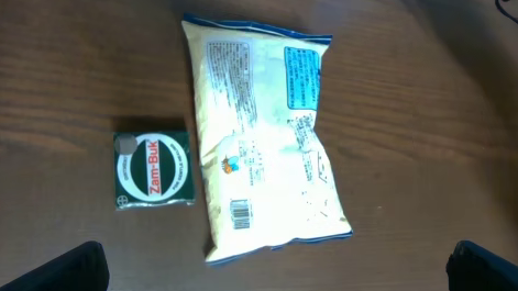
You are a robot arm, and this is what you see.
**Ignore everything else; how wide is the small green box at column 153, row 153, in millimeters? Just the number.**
59

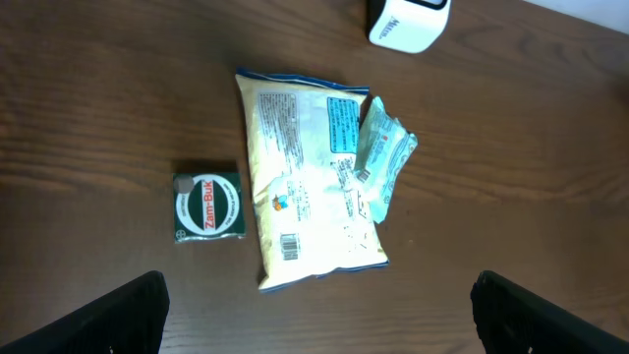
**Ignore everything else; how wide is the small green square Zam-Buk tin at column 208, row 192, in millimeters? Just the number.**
59

